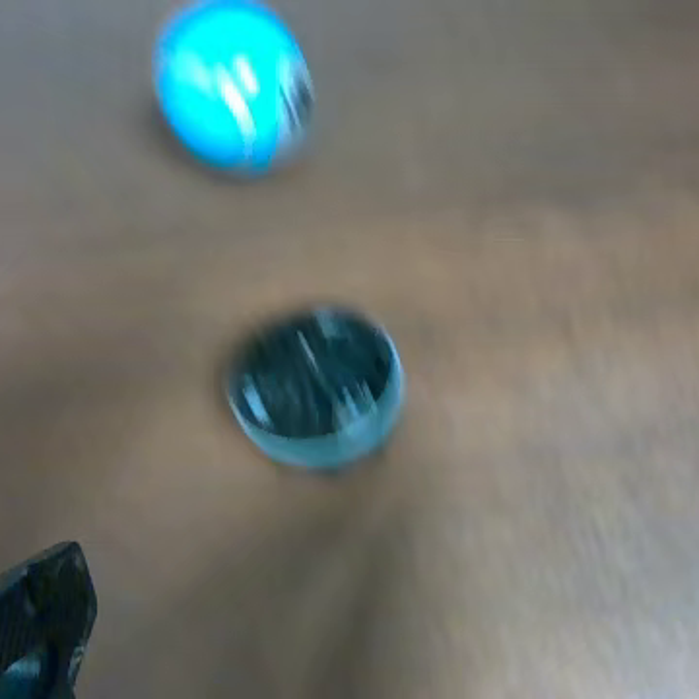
required vertical end effector shift to the blue ball at [233, 88], wrist frame:
6.2 centimetres up
the blue ball at [233, 88] L/R of the fingertips:
left
tool tip to the blue ball at [233, 88] along axis:
17.3 centimetres
